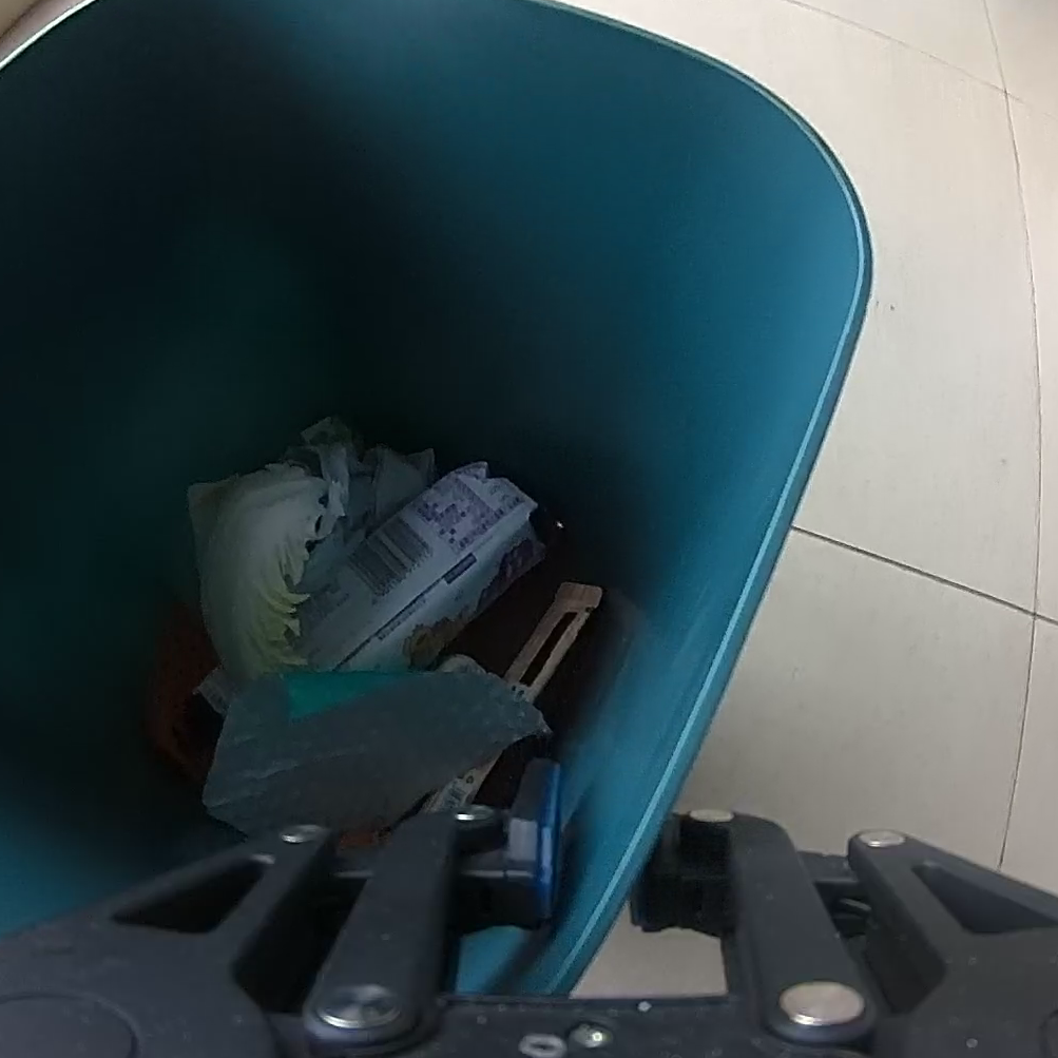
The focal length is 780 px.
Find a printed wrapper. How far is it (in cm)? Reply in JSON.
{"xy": [422, 563], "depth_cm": 33.7}
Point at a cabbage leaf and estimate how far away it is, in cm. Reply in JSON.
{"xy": [248, 563], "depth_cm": 26.7}
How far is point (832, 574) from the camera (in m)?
0.412
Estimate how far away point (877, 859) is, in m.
0.084
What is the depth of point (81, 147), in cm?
16.6
